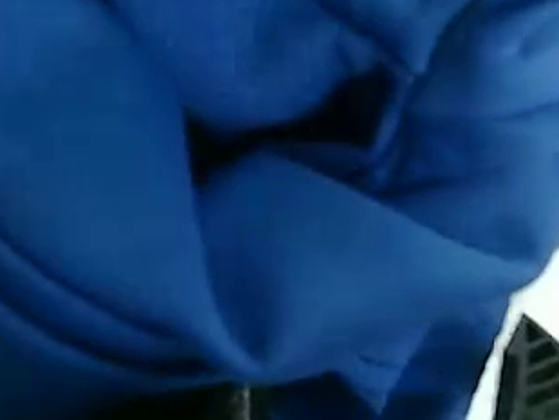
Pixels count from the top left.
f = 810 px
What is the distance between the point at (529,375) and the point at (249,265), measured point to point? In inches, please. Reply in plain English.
Somewhere around 1.6 inches.

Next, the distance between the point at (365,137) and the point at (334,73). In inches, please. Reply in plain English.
~0.4 inches

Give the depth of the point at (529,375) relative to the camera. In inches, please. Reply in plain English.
Around 4.3 inches.

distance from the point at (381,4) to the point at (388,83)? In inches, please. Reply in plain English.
Roughly 0.4 inches in a straight line.

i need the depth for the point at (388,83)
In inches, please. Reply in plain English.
It's roughly 3.8 inches from the lens.

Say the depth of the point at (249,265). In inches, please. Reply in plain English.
It's 4.0 inches away.

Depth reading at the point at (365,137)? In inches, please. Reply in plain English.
Its depth is about 4.0 inches.

